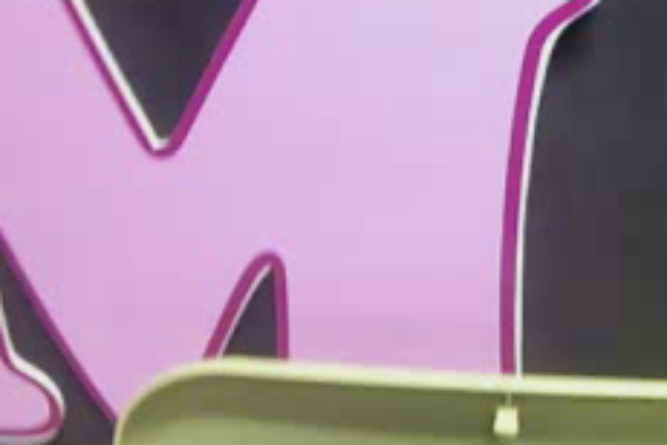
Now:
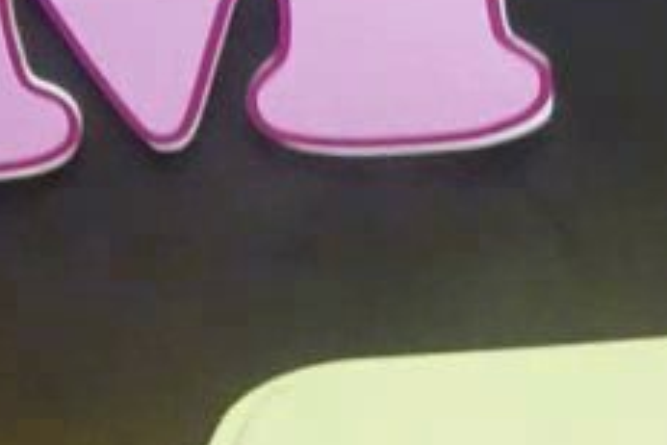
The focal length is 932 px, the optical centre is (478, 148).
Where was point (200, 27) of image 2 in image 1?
[192, 348]
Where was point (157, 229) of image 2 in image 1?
out of view
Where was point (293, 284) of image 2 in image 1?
out of view
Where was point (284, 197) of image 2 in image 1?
out of view
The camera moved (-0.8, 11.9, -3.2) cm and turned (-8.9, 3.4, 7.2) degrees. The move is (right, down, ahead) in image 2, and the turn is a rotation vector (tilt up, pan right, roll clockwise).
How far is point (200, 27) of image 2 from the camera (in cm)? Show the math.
Same point in image 1: (192, 348)
Lens distortion: too large to triangulate
Depth by eye: about 42.3 cm
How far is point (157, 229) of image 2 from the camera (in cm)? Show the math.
Same point in image 1: out of view, so can't triangulate
Depth by eye: about 48.1 cm
